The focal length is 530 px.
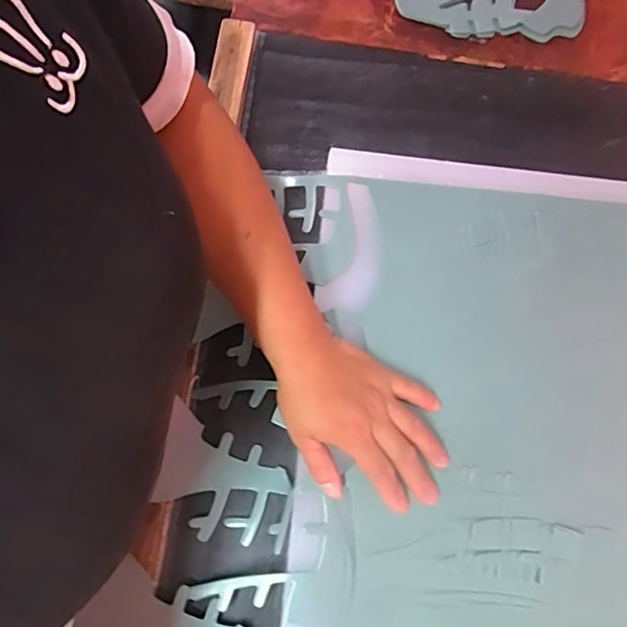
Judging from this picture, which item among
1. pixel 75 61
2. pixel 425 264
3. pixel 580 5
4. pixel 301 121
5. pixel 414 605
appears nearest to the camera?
pixel 75 61

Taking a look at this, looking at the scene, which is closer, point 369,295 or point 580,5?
point 369,295

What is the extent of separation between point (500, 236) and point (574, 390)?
14.1cm

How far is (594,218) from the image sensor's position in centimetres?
47.5

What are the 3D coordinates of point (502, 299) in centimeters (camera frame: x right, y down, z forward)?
(15.8, -1.1, 45.6)

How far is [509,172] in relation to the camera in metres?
0.484

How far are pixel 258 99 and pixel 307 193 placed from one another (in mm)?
121

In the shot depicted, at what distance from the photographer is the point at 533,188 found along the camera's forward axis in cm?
48.8

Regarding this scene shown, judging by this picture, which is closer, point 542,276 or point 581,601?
point 581,601

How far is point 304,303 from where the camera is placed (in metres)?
0.385

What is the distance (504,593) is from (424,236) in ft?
0.915

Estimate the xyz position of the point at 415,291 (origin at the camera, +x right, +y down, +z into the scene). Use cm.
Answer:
(8.4, -1.8, 44.6)

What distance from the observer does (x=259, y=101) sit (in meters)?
0.513

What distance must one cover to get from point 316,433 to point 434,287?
0.161 m

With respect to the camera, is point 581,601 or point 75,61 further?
point 581,601

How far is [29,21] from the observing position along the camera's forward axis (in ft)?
0.567

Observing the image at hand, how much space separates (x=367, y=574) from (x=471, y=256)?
0.266 meters

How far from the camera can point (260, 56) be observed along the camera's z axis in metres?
0.523

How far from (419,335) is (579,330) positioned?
0.139m

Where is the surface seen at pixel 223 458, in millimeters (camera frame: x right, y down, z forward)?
(-73, 116, 420)

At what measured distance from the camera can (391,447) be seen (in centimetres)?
38.9

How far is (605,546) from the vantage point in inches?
15.87

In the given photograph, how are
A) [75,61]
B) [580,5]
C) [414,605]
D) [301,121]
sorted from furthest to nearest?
1. [580,5]
2. [301,121]
3. [414,605]
4. [75,61]
